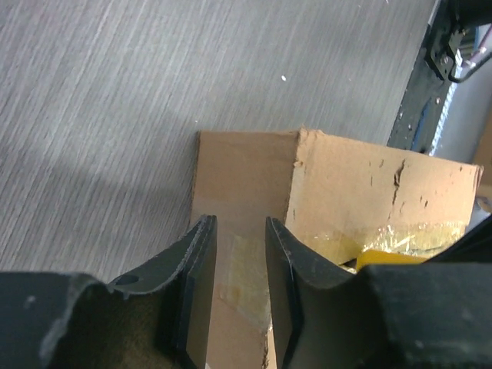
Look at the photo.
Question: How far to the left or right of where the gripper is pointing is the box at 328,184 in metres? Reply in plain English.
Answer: That's 0.05 m to the right.

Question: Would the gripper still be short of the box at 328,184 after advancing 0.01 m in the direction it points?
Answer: yes

